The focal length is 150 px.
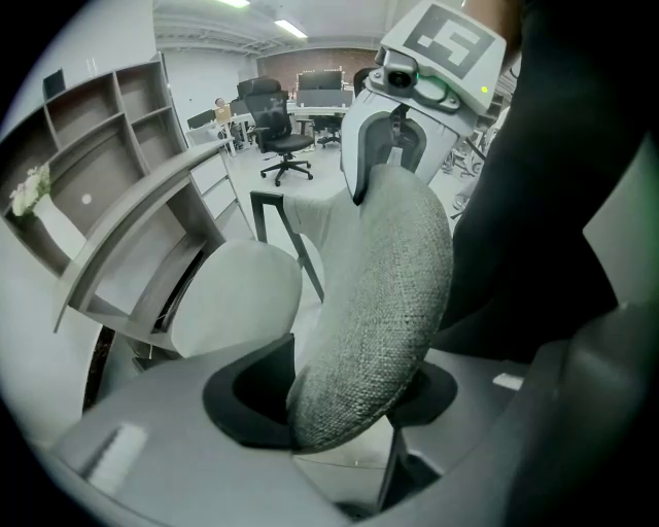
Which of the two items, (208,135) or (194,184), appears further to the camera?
(208,135)

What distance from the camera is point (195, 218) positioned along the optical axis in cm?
68.3

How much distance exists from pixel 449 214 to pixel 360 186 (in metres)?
2.00

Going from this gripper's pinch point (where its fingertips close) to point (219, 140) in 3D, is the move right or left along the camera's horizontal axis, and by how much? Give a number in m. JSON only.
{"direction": "left", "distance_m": 0.590}

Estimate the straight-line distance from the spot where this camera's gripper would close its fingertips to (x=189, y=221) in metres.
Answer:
1.06

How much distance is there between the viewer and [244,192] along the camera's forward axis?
1.59 metres

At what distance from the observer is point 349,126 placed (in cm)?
11.9

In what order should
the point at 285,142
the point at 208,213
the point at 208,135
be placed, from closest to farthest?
1. the point at 208,213
2. the point at 285,142
3. the point at 208,135

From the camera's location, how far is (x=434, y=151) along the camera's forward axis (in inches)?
4.13

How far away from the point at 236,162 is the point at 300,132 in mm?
1383

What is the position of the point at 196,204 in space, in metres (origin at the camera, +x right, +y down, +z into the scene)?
(-0.648, -0.273, 0.594)

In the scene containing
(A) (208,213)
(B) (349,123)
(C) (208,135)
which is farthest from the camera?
(C) (208,135)

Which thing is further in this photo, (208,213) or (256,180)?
(256,180)

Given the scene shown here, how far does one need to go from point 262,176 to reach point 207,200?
57.79 inches

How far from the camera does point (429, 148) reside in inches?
4.13

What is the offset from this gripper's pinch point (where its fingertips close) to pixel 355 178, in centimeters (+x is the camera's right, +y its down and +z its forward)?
(1.8, -13.2, 2.8)

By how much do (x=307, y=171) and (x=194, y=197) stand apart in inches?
55.79

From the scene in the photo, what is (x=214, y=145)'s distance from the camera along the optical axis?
1.726 feet

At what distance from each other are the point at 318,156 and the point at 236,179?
132.3 centimetres

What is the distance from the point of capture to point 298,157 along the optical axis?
2206mm

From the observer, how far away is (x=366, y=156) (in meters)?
0.14

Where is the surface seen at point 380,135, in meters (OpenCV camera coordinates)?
(0.053, -0.129, 0.130)

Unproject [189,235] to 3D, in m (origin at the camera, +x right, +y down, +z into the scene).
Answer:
(-0.897, -0.162, 0.795)

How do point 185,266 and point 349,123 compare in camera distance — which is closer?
point 349,123

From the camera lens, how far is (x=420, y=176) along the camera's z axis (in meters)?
0.12

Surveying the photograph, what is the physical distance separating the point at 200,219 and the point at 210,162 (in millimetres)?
309
